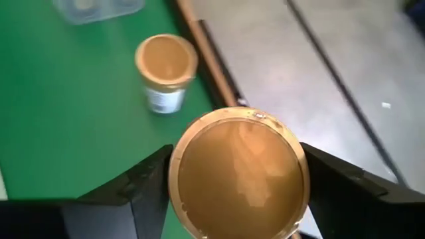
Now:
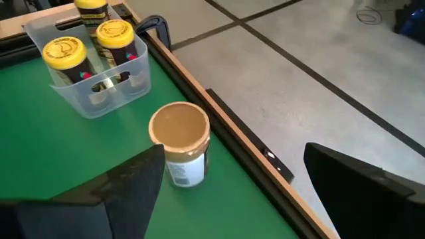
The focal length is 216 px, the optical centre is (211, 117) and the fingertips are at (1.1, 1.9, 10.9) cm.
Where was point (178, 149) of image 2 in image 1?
[161, 81]
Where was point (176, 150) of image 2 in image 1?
[159, 81]
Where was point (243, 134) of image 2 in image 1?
[221, 79]
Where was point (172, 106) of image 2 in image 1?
[163, 38]
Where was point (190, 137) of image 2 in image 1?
[174, 72]
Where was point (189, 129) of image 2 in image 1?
[174, 65]
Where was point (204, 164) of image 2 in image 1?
[180, 98]
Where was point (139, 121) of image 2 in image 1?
[124, 38]
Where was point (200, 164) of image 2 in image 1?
[176, 98]
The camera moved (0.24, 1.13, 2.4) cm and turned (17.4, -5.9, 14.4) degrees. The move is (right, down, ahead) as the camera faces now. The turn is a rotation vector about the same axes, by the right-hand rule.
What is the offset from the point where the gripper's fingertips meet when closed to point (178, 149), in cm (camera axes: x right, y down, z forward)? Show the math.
Match in image 1: (161, 81)
Lens distortion: small
Corrected for the turn = (161, 81) rotated by (-17.4, 5.9, -14.4) degrees = (185, 157)
Parallax in y = 157 − 149 = 8 px, too small to triangulate
Depth ≈ 19.3 cm
Right of the camera = (x − centre x) × depth ÷ focal length = (178 − 211) × 19.3 ÷ 216 = -2.9 cm
Down from the camera = (y − centre y) × depth ÷ focal length = (149 − 117) × 19.3 ÷ 216 = 2.9 cm
Offset = (right, down, depth) − fingertips = (-2.9, 2.9, 19.3) − (1.1, 1.9, 10.9) = (-4.0, 1.0, 8.4) cm
Is that point where the fingertips would close? no
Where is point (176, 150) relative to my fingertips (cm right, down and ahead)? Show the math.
Match in image 1: (159, 81)
Lens distortion: small
Corrected for the turn = (159, 81) rotated by (-17.4, 5.9, -14.4) degrees = (183, 158)
Parallax in y = 158 − 150 = 8 px, too small to triangulate
Depth ≈ 19.3 cm
Right of the camera = (x − centre x) × depth ÷ focal length = (176 − 211) × 19.3 ÷ 216 = -3.1 cm
Down from the camera = (y − centre y) × depth ÷ focal length = (150 − 117) × 19.3 ÷ 216 = 2.9 cm
Offset = (right, down, depth) − fingertips = (-3.1, 2.9, 19.3) − (1.1, 1.9, 10.9) = (-4.2, 1.0, 8.4) cm
Is that point where the fingertips would close? no
